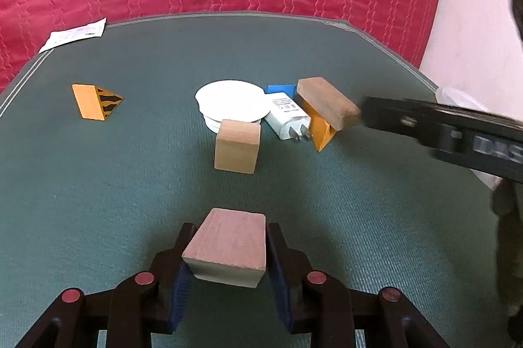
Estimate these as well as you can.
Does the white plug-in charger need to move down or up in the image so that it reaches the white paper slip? Up.
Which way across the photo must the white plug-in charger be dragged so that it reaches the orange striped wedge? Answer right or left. Left.
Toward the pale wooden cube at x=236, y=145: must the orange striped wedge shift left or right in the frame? Right.
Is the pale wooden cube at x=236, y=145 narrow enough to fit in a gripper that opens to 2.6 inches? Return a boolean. True
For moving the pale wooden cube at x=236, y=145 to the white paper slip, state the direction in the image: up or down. Up.
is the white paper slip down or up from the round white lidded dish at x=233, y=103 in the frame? Up.
